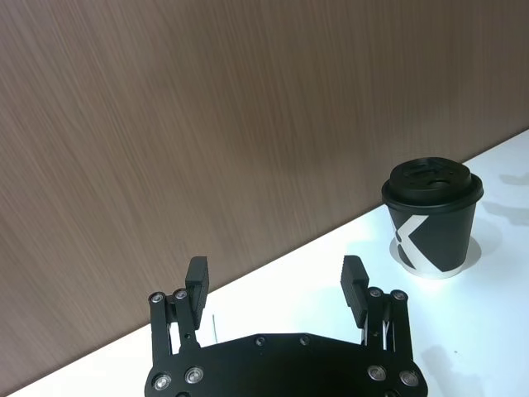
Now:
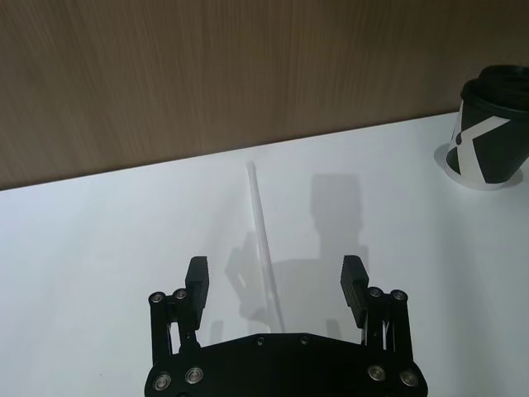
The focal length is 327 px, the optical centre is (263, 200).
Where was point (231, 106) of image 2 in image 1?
[179, 262]
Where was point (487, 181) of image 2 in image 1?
[443, 270]
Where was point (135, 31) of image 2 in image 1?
[67, 232]
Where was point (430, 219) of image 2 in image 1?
hidden
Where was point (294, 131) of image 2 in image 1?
[251, 263]
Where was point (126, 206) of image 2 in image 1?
out of view
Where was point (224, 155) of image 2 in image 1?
hidden
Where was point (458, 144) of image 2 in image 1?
[400, 241]
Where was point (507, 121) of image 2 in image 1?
[426, 217]
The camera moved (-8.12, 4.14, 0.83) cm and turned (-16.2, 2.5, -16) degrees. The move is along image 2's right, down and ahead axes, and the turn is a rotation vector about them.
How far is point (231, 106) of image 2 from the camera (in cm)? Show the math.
Match in image 1: (179, 262)
Lens distortion: small
With the camera's turn undone = (179, 262) rotated by (16.2, -2.5, 16) degrees = (163, 142)
Shift in x = 163 − 231 = -68 px
Pixels from centre = 163 − 263 = -100 px
Depth = (focal length × move right − pixels from centre × move ahead) / shift = (327 × (-8.12) − (-100) × 0.83) / (-68) = (-2655.24 − (-83)) / (-68) = -2572.24 / (-68) = 37.8 cm
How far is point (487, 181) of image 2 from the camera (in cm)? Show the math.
Match in image 1: (443, 270)
Lens distortion: small
With the camera's turn undone = (443, 270) rotated by (16.2, -2.5, 16) degrees = (406, 219)
Shift in x = 406 − 487 = -81 px
Pixels from centre = 406 − 263 = 143 px
Depth = (focal length × move right − pixels from centre × move ahead) / shift = (327 × (-8.12) − 143 × 0.83) / (-81) = (-2655.24 − 118.69) / (-81) = -2773.93 / (-81) = 34.2 cm
